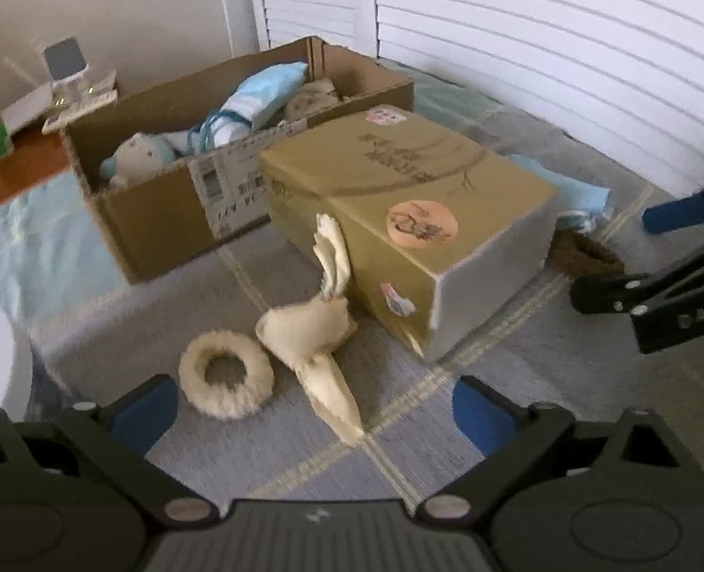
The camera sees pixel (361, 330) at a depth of 21.5 cm.
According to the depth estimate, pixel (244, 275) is 24.6 cm from the camera.
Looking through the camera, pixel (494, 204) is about 18.4 cm away.
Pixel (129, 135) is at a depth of 29.9 cm.
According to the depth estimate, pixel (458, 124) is 35.1 cm from the camera.
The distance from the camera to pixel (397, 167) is 20.4 cm.
